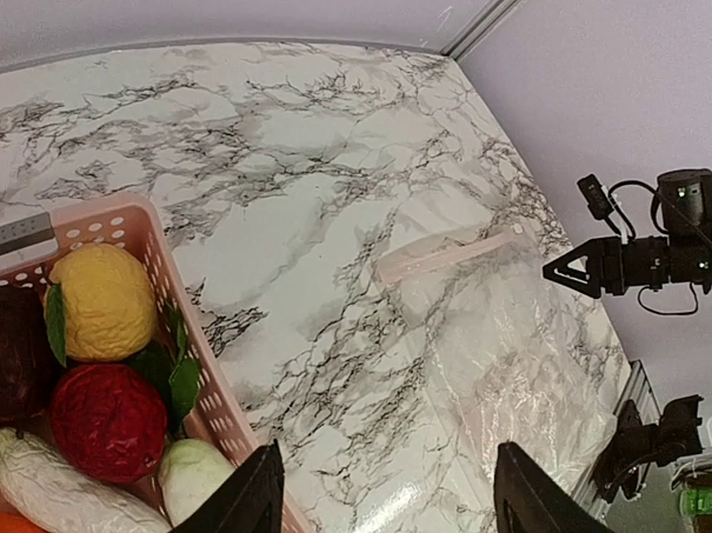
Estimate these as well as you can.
Question: Is the red ball seen at (108, 415) less than 300 mm from where the fingers end? Yes or no?
Answer: Yes.

Question: From the jaws, how far left or right is the yellow fruit seen at (108, 294)?
Answer: 152 mm to the left.

Question: After a 200 mm push forward along its pointing axis, is the end effector still shy of the yellow fruit seen at (108, 294)? Yes or no?
Answer: No.

